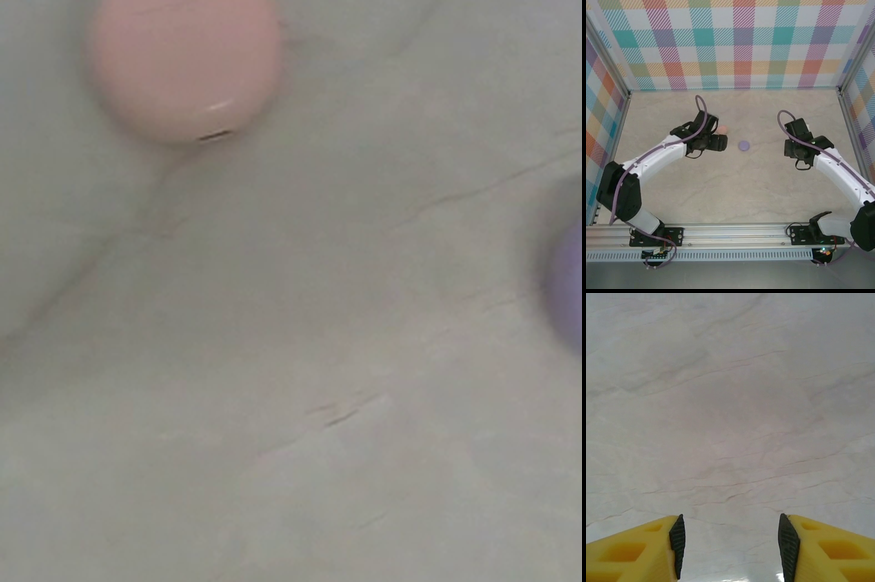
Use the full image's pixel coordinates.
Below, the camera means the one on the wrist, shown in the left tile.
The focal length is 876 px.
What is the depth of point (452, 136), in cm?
24.3
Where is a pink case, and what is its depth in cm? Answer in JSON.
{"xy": [185, 45], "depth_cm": 21.8}
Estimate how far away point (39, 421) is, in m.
0.220
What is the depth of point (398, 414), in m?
0.230
